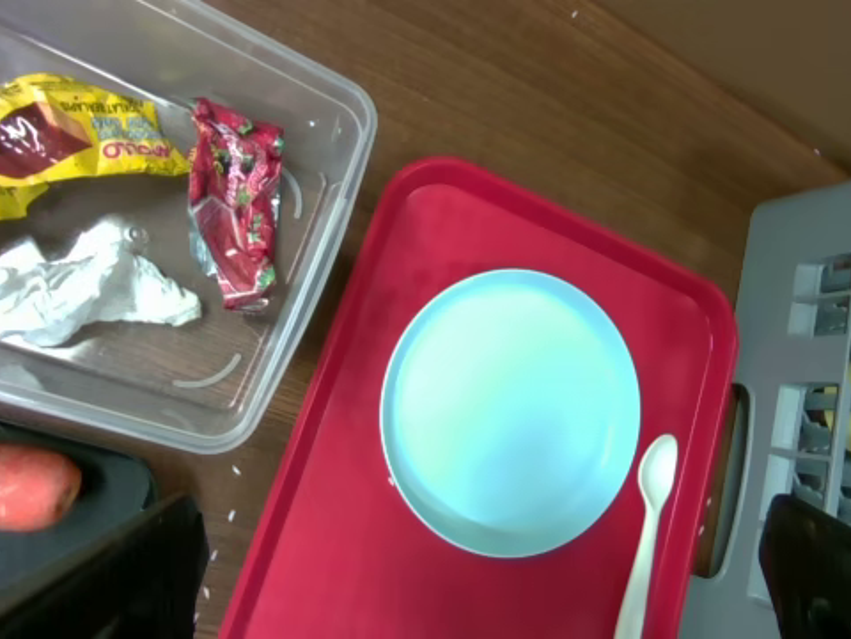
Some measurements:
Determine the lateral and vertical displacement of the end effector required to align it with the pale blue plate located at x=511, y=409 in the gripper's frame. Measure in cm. right: 1.6, then down: 15.5
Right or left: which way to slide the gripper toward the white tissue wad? left
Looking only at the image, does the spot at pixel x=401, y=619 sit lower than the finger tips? yes
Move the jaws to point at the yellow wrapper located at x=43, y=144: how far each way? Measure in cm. left: 21.0, then up: 2.9
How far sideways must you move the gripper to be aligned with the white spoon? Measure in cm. right: 11.7
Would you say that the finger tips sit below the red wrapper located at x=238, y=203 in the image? yes
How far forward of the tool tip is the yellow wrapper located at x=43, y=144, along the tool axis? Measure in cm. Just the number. 20.7
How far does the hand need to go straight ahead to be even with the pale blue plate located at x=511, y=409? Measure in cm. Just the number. 25.6
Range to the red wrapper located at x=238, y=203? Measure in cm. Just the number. 32.7
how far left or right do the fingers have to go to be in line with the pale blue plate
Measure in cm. right: 1.6
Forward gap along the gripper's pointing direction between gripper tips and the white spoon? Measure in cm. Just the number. 24.0
